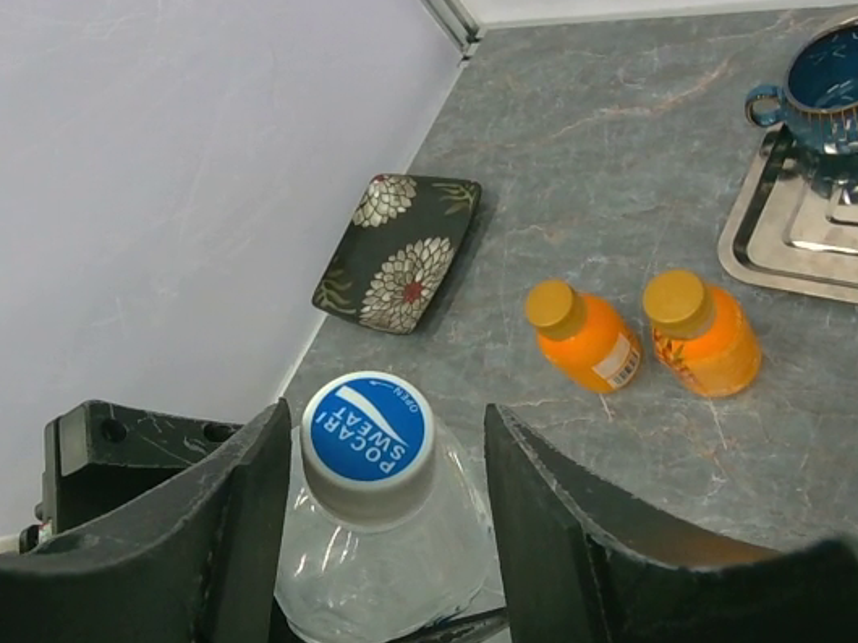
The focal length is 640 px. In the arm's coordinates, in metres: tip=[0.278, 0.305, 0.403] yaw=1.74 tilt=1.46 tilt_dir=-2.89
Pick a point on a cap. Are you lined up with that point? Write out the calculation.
Cap: at (369, 426)
Spot straight below the gripper: (388, 418)
Error right in the image ≈ 0.004 m
Error up in the image ≈ -0.008 m
Image right, in the arm's axes = (cos(yaw), sin(yaw)) = (cos(1.74), sin(1.74)) = (-0.168, 0.986)
Image up, in the arm's axes = (-sin(yaw), cos(yaw)) = (-0.986, -0.168)
Move = error right * image right + error up * image up = 0.004 * (-0.168, 0.986) + (-0.008) * (-0.986, -0.168) = (0.007, 0.005) m
New position = tip + move = (0.278, 0.305) + (0.007, 0.005) = (0.285, 0.310) m
Distance to move = sqrt(0.007^2 + 0.005^2) = 0.009 m
Lined up (within 0.02 m)? 0.009 < 0.02, so yes
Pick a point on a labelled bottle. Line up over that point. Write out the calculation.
Labelled bottle: at (585, 337)
Spot straight below the gripper: (388, 418)
Error right in the image ≈ -0.043 m (as if seen from straight overhead; perspective puts the point's pixel right of the landing spot)
Error up in the image ≈ 0.182 m
Image right, in the arm's axes = (cos(yaw), sin(yaw)) = (cos(1.74), sin(1.74)) = (-0.168, 0.986)
Image up, in the arm's axes = (-sin(yaw), cos(yaw)) = (-0.986, -0.168)
Move = error right * image right + error up * image up = -0.043 * (-0.168, 0.986) + 0.182 * (-0.986, -0.168) = (-0.172, -0.073) m
New position = tip + move = (0.278, 0.305) + (-0.172, -0.073) = (0.106, 0.232) m
Distance to move = sqrt((-0.172)^2 + (-0.073)^2) = 0.187 m
Lined up already (within 0.02 m)? 0.187 >= 0.02, so no
